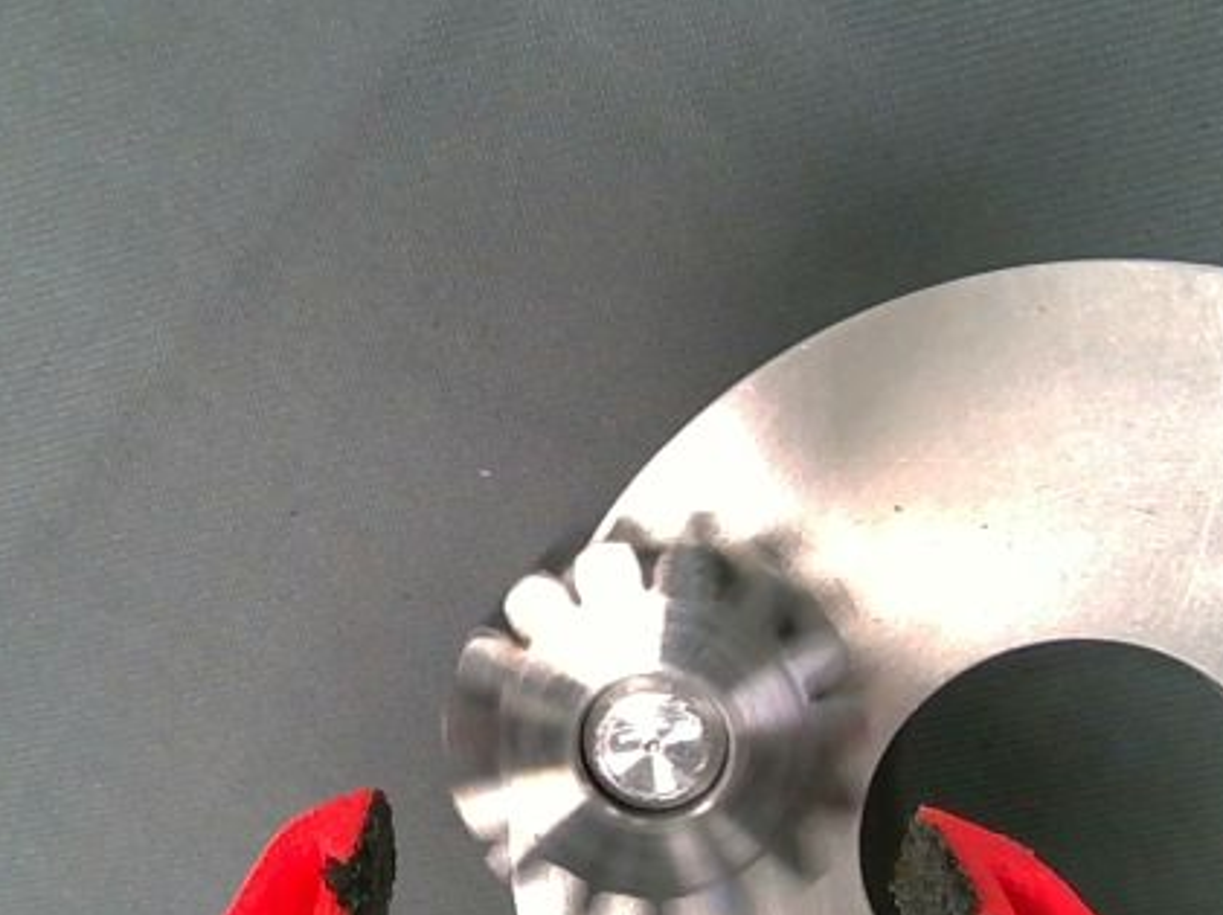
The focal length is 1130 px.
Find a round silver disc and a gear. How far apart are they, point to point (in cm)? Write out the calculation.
Round silver disc: pixel (1009, 460), depth ≈ 13.0 cm
Gear: pixel (643, 727), depth ≈ 12.9 cm
Offset across the image ≈ 5.2 cm
Depth offset = 13.0 - 12.9 = 0.1 cm
Straight-line distance = √(offset across the image² + depth offset²) = √(5.2² + 0.1²) = 5.2 cm
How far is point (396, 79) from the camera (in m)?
0.138
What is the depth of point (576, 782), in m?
0.131
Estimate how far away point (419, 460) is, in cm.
14.4
